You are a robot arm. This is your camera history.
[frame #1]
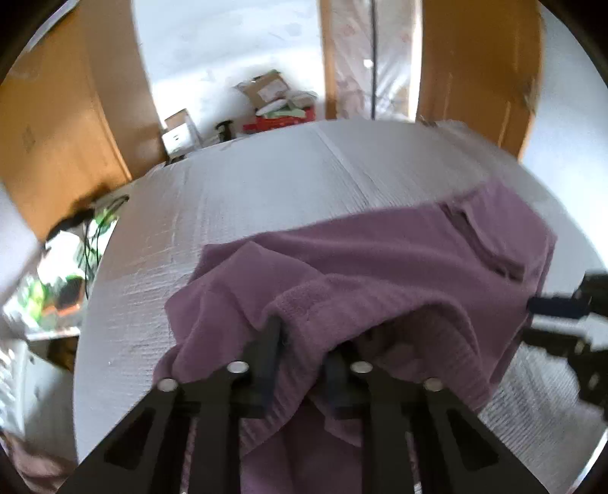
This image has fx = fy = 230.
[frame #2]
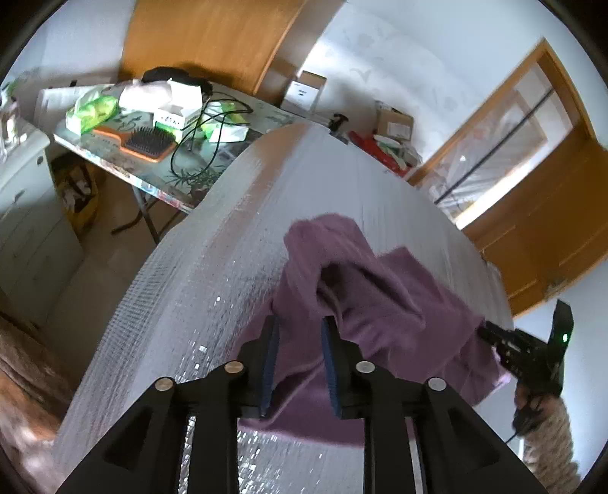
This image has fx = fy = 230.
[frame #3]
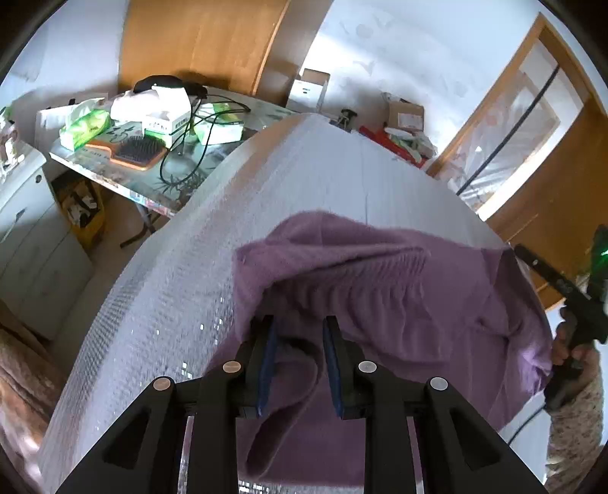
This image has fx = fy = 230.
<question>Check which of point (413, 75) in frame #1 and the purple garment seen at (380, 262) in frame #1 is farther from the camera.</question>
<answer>point (413, 75) in frame #1</answer>
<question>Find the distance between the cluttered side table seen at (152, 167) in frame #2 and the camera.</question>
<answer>36.1 cm</answer>
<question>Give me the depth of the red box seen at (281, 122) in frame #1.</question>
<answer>94.8 cm</answer>
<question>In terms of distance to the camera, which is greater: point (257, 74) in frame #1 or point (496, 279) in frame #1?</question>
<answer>point (257, 74) in frame #1</answer>
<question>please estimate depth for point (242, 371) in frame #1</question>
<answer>7.2 cm</answer>
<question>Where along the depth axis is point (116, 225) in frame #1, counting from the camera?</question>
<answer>29.1 cm</answer>
